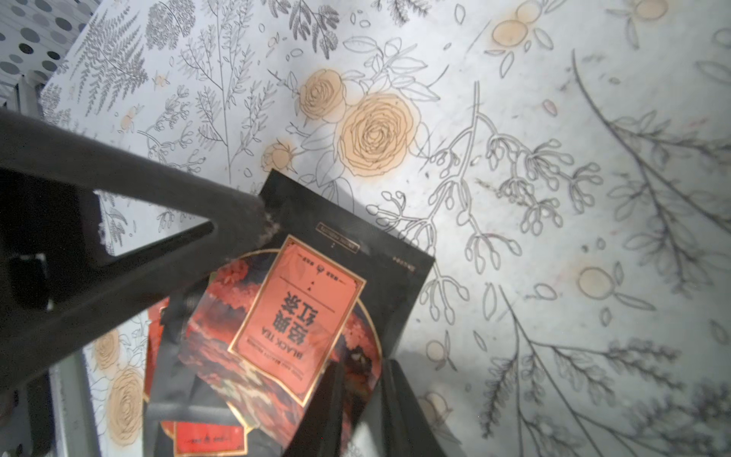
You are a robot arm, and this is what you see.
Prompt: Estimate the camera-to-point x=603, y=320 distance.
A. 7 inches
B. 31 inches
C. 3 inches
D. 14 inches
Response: C

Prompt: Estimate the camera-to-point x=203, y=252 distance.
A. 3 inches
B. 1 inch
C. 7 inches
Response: A

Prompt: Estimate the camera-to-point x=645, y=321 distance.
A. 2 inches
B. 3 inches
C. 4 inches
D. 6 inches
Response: B

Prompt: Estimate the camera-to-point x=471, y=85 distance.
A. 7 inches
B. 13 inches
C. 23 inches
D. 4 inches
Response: D

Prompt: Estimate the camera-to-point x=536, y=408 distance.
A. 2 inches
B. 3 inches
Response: B

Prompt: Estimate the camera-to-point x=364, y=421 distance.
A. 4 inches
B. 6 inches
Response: A

